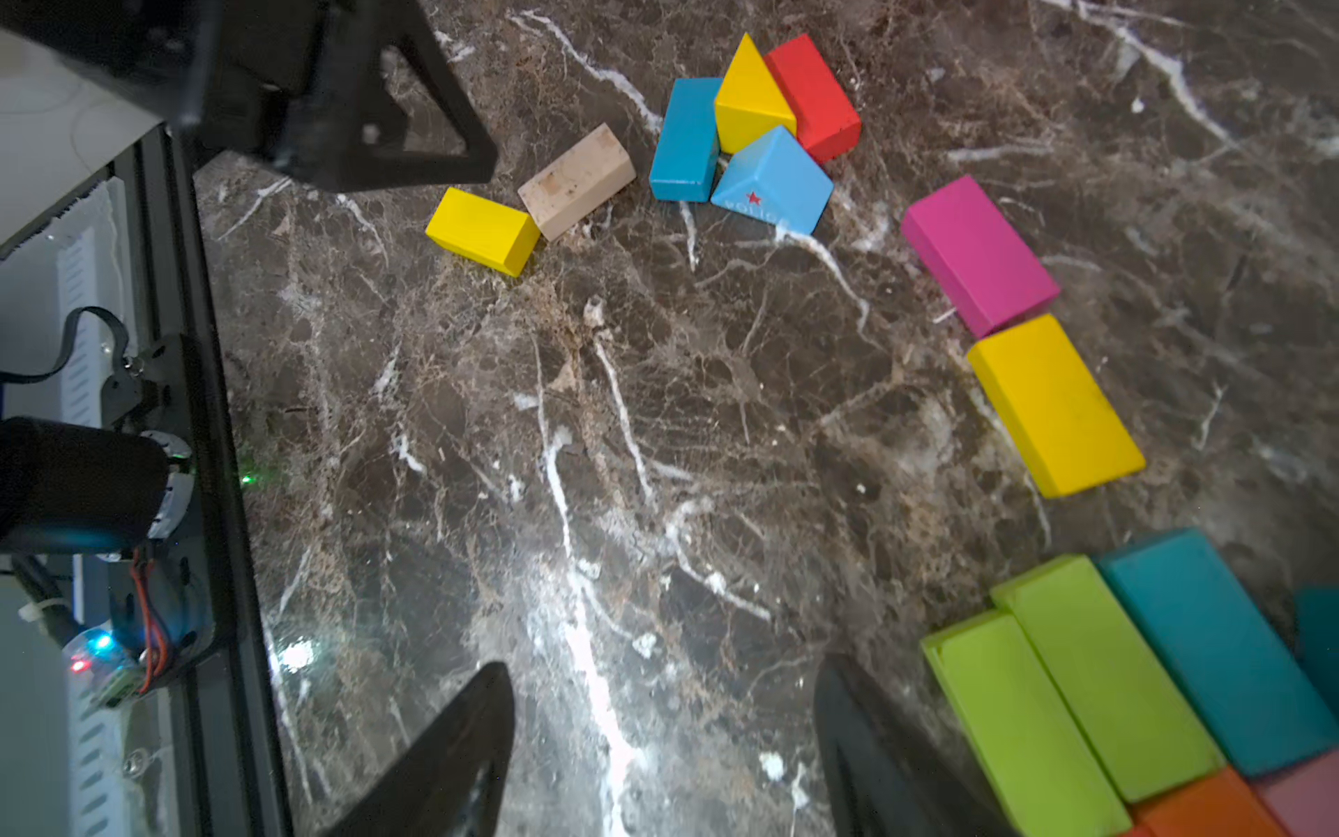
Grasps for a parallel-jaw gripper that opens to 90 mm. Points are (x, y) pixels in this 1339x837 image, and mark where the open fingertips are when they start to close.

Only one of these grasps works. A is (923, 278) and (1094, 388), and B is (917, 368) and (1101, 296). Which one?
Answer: B

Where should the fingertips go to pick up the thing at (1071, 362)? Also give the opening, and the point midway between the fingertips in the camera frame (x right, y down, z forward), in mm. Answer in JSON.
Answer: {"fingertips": [[935, 357], [1080, 302]], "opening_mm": 58, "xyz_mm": [138, -32, 192]}

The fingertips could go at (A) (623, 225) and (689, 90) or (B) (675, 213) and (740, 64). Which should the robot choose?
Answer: B

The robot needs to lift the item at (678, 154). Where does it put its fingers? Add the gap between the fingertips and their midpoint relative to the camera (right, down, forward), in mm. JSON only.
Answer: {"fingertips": [[746, 236], [872, 99]], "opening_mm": 87, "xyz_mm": [69, -112, 227]}

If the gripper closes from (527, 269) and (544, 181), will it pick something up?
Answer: No

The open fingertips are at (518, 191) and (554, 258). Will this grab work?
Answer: Yes

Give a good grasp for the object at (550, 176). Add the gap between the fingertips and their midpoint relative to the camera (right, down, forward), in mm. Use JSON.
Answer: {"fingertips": [[532, 159], [564, 274]], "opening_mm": 79, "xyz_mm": [-68, -105, 264]}

